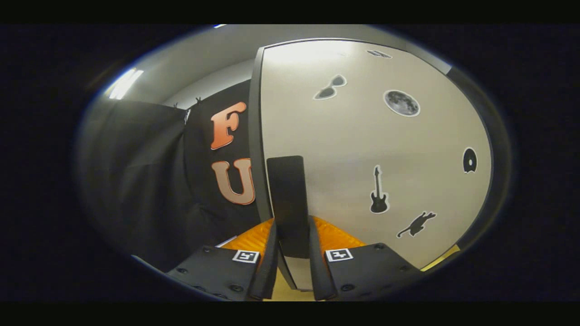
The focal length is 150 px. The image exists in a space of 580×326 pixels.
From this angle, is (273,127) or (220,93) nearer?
(273,127)

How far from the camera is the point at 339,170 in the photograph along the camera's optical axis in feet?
0.49

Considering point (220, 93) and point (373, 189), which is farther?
point (220, 93)

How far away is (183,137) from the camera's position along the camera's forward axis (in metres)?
0.84

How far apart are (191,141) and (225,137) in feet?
1.08

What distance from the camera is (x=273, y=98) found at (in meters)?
0.17

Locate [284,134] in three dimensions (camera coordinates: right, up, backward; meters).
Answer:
(-0.010, 0.044, -0.163)

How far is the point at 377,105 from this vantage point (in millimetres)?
136

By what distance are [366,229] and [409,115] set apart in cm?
16.3

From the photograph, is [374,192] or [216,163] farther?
[216,163]

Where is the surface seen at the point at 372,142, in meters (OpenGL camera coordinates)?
(0.083, 0.032, -0.140)

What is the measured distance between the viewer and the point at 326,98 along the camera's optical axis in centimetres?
15.1

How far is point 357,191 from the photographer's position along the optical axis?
145 millimetres

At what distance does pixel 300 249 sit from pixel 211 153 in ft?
2.68

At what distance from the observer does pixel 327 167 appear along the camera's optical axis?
152 mm

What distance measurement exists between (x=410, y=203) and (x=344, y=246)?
0.369 ft

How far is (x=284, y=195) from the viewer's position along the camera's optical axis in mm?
125

